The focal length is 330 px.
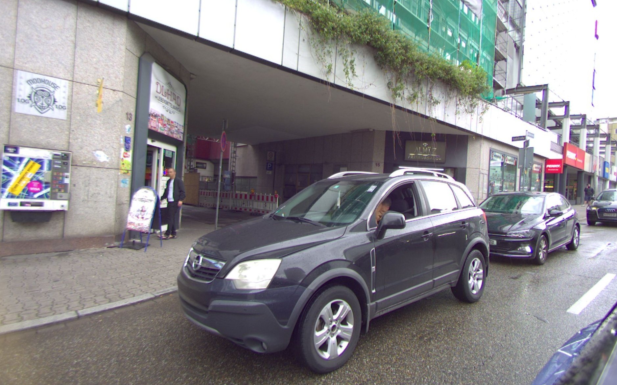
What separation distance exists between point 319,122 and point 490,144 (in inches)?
337

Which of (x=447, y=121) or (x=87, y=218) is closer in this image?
(x=87, y=218)

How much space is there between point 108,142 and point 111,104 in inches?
28.9

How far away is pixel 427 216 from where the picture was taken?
12.6 feet

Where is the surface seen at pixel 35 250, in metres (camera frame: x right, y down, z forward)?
(-4.81, 0.99, 5.73)

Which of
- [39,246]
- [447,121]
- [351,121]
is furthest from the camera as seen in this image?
[351,121]

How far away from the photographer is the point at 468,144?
1581 centimetres

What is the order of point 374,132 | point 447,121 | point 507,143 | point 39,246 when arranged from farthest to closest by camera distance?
point 507,143
point 374,132
point 447,121
point 39,246

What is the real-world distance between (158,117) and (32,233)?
10.8 ft

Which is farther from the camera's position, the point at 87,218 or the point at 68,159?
the point at 87,218

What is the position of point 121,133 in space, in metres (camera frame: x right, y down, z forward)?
(-3.77, -1.16, 6.55)

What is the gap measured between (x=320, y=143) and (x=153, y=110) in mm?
12145

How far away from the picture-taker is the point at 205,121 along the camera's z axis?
17132mm

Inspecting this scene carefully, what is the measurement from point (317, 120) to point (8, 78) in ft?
37.5

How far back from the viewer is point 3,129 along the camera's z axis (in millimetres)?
5438

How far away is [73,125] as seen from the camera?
601cm

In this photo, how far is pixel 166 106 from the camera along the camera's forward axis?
7913mm

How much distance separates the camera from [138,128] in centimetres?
697

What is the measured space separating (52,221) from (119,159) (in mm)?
1542

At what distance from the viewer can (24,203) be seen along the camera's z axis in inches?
214

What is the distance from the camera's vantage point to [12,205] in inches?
210

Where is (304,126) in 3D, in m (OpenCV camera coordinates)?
(-0.19, -3.29, 16.77)
